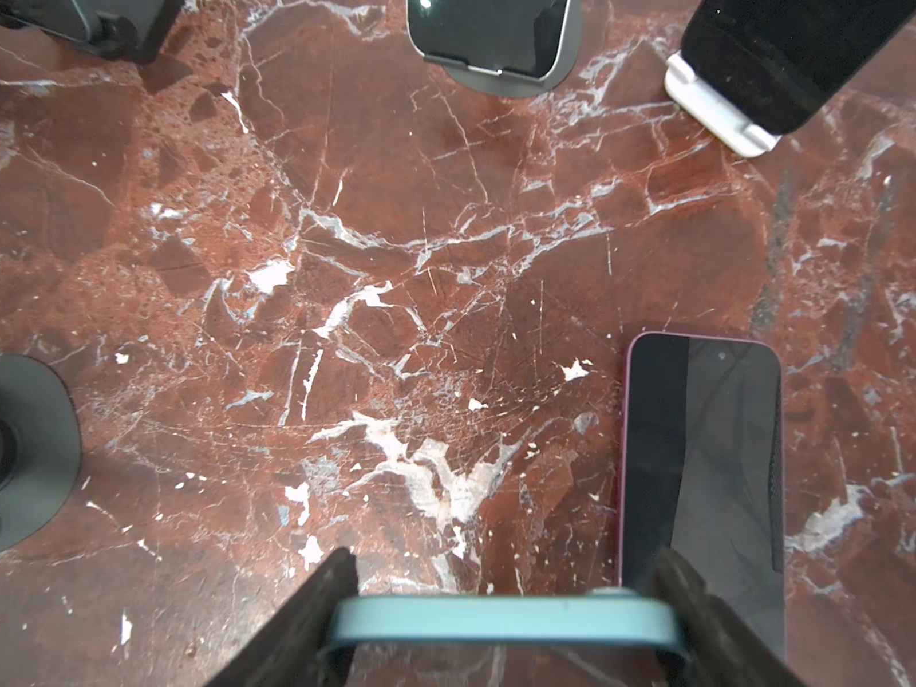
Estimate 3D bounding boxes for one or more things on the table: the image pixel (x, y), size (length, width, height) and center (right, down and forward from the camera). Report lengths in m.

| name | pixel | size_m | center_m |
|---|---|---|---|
| white phone stand | [746, 138] | [0.065, 0.013, 0.017] | [0.133, -0.113, 0.190] |

